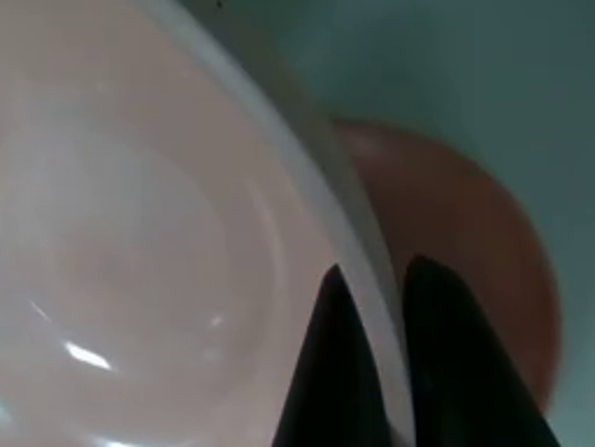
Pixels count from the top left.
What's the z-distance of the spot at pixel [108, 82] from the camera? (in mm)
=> 146
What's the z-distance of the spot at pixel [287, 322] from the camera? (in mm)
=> 147
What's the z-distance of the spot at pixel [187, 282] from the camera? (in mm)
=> 159
